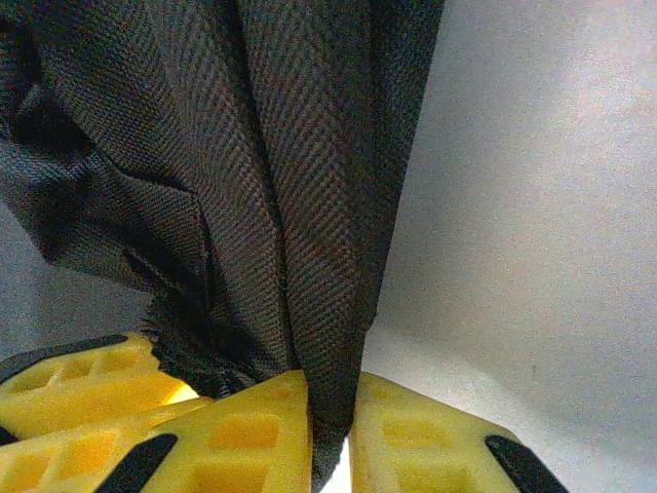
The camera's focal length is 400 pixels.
### Length of the straight line joining the spot at pixel (613, 251) and the spot at pixel (318, 210), in mm? Answer in JSON.
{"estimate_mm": 47}

### Could you estimate how far the spot at pixel (333, 28) is from the camera, in mm? Answer in JSON.
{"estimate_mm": 53}

### Estimate the distance that separates the spot at pixel (325, 220) and the spot at pixel (333, 28). Use mm. Answer in JSON.
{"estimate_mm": 28}

